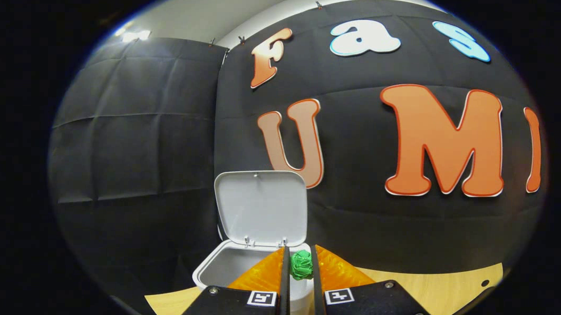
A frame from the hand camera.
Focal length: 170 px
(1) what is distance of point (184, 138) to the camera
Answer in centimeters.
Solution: 70 cm.
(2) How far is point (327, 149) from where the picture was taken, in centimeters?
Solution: 47 cm.
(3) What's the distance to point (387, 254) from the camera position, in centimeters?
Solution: 36 cm.
